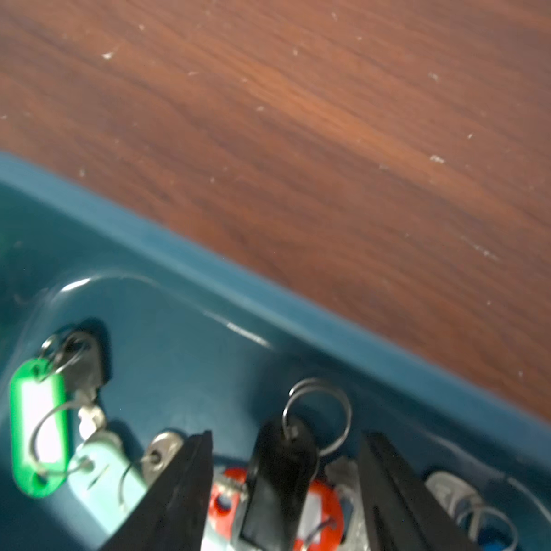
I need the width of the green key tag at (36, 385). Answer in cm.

2.1

